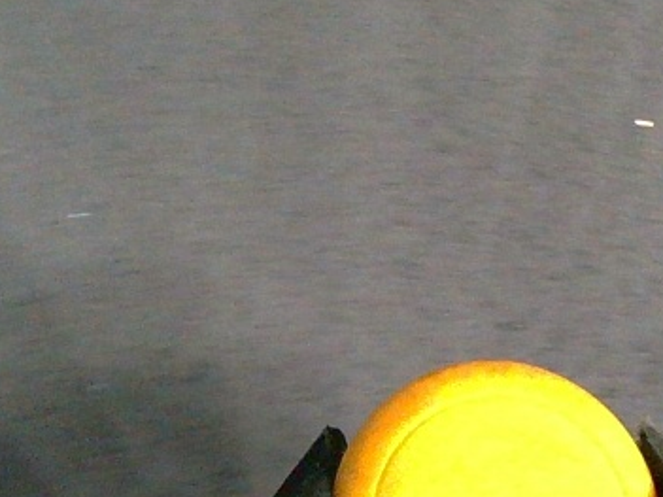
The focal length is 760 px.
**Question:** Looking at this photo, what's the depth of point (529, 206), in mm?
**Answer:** Approximately 333 mm.

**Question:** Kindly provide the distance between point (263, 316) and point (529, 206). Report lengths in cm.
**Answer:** Roughly 12.9 cm in a straight line.

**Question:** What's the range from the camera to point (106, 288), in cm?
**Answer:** About 30.5 cm.

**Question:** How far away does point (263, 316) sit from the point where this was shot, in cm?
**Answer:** Somewhere near 29.5 cm.

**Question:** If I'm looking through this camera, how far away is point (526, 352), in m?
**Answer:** 0.281 m or so.

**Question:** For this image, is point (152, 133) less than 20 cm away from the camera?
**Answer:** No.

